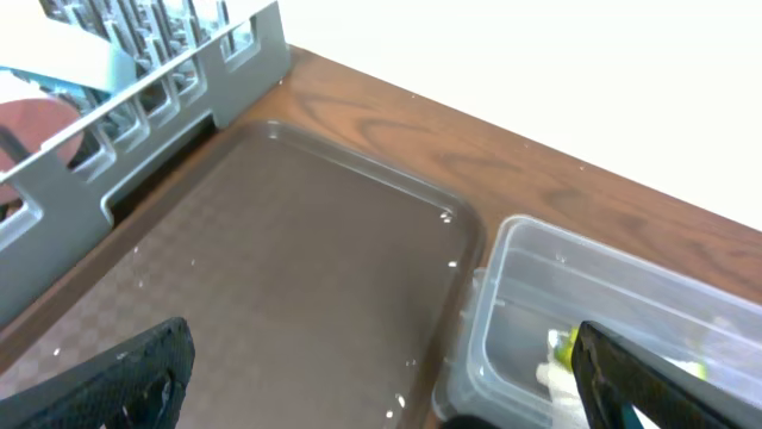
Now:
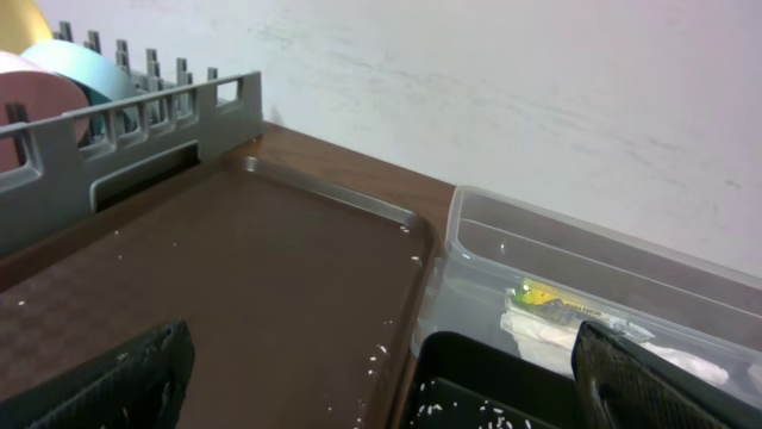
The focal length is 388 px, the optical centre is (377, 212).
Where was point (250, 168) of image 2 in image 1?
[273, 135]
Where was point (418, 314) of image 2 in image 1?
[445, 350]
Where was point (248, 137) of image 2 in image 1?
[272, 81]
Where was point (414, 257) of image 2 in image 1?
[452, 264]
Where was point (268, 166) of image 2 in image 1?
[293, 134]
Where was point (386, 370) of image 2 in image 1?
[402, 427]
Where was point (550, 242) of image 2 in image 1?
[618, 283]
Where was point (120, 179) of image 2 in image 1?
[131, 182]
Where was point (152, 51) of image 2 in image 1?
out of view
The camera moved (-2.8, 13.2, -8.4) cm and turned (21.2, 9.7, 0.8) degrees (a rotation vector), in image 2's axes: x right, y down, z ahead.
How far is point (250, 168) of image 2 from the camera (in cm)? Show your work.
Match in image 1: (273, 135)
Lens distortion: small
Without the rotation = (273, 135) rotated by (-21.2, -9.7, -0.8) degrees = (198, 282)
Disparity in y = 282 - 168 = 114 px
Pixels from centre = 282 - 212 = 70 px
Depth = (focal length * move down - pixels from centre * move ahead) / disparity = (388 * 13.2 - 70 * (-8.4)) / 114 = (5121.6 - (-588)) / 114 = 5709.6 / 114 = 50.1 cm
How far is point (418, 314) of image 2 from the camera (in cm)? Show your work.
Match in image 1: (445, 350)
Lens distortion: small
Without the rotation = (445, 350) rotated by (-21.2, -9.7, -0.8) degrees = (390, 541)
Disparity in y = 541 - 314 = 227 px
Pixels from centre = 541 - 212 = 329 px
Depth = (focal length * move down - pixels from centre * move ahead) / disparity = (388 * 13.2 - 329 * (-8.4)) / 227 = (5121.6 - (-2763.6)) / 227 = 7885.2 / 227 = 34.7 cm
